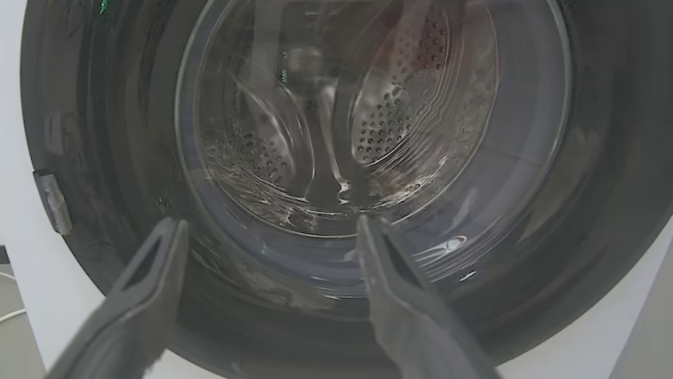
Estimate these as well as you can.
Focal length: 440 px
If you measured straight from point (671,77) to point (324,263) with a ruler, what would you get in cm?
It comes to 30.2 cm.
If you measured straight from point (232,173) to point (588,154) with a ruler, what would you get in cm?
It comes to 28.6 cm.
If you measured straight from point (616,372) to point (492,270) with a ruler, what would you get in cm?
It comes to 56.1 cm.
